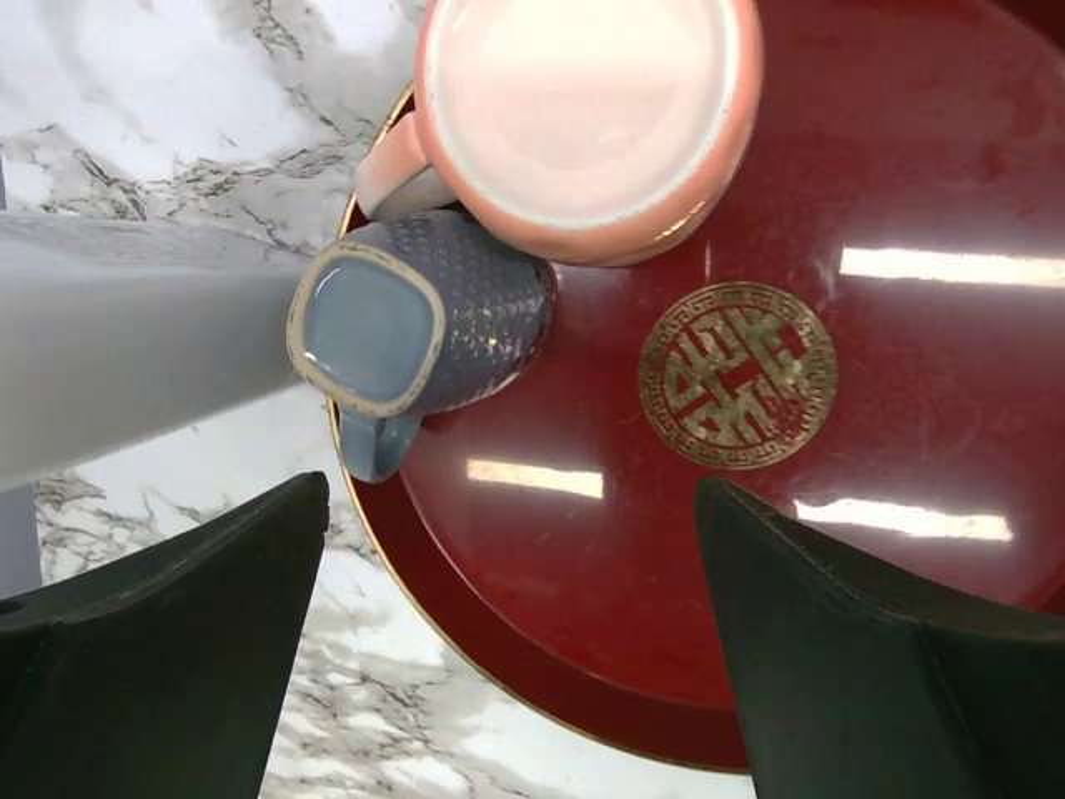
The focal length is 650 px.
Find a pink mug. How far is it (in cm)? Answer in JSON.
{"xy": [586, 125], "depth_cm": 14.7}
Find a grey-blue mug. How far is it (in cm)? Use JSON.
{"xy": [420, 315], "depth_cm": 16.5}
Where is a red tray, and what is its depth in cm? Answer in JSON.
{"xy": [844, 350], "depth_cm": 23.1}
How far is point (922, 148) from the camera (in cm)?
21.3
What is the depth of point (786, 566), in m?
0.10
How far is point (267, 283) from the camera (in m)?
0.21
